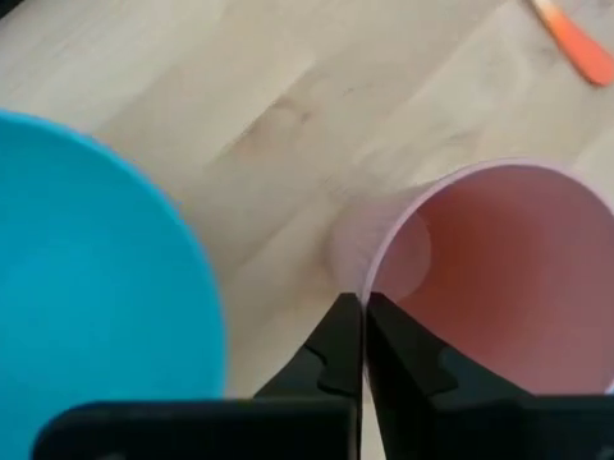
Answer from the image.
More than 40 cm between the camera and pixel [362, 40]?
no

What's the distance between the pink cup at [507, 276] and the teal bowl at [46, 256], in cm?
about 20.7 cm

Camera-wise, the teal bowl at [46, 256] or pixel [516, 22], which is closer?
the teal bowl at [46, 256]

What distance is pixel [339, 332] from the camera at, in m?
about 0.081 m

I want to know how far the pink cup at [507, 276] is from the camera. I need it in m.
about 0.153 m

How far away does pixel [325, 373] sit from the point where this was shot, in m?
about 0.065 m

